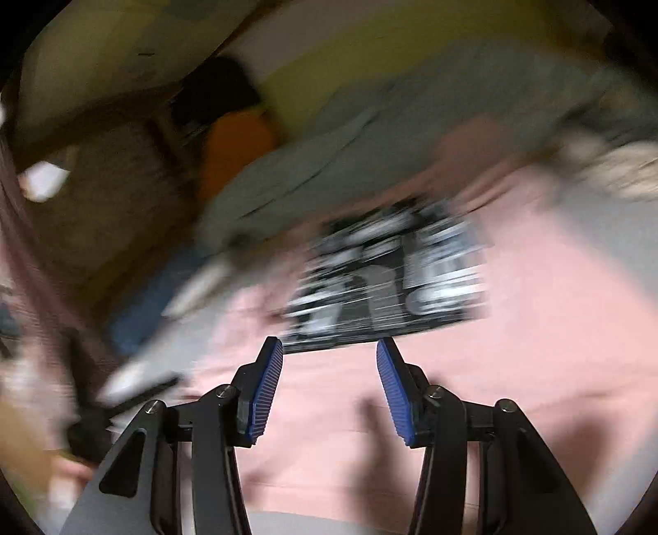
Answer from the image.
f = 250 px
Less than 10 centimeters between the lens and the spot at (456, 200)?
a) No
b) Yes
a) No
